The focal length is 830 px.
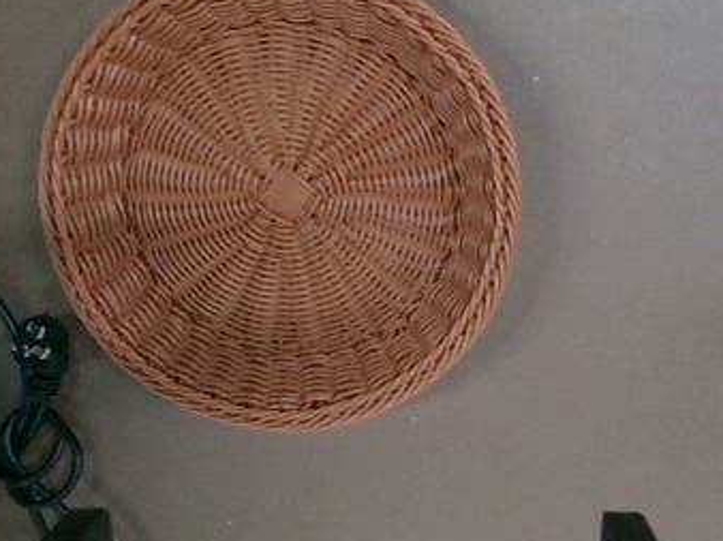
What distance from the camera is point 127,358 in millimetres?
536

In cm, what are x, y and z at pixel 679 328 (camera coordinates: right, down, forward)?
(21.8, 4.0, 55.5)

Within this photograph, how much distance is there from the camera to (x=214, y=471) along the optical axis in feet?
2.001

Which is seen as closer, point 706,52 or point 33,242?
point 706,52

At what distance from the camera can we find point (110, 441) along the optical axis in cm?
61.1

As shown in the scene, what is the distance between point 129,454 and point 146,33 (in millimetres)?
298

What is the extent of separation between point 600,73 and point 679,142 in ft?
0.227

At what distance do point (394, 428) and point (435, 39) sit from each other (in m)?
0.272

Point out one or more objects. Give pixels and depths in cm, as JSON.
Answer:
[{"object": "empty basket", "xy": [283, 189], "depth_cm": 54.1}]

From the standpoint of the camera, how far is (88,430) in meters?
0.611

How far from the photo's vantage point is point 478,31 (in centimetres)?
52.2

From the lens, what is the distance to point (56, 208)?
20.34 inches

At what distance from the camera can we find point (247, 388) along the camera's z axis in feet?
1.809

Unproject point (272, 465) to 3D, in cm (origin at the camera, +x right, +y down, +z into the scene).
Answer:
(-6.3, 14.0, 60.5)

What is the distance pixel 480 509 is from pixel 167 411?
235 mm

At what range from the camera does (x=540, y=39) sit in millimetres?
520

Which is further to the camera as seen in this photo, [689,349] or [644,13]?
[689,349]

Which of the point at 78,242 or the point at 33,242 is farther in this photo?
the point at 33,242
